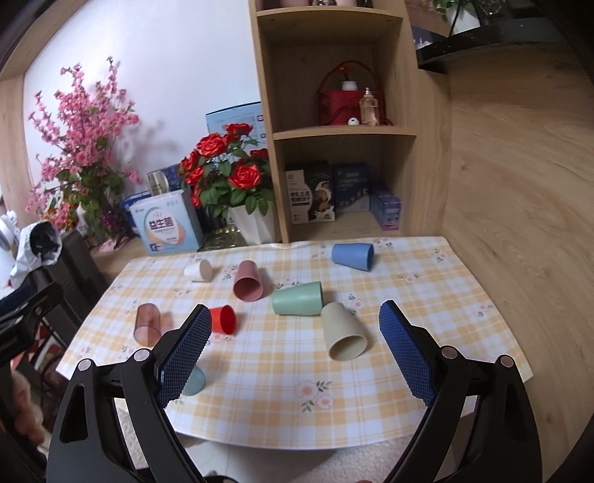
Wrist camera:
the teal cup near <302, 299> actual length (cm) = 10.6
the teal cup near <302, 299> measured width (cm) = 6.3
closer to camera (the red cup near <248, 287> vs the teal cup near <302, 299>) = teal cup
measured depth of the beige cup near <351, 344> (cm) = 39.4
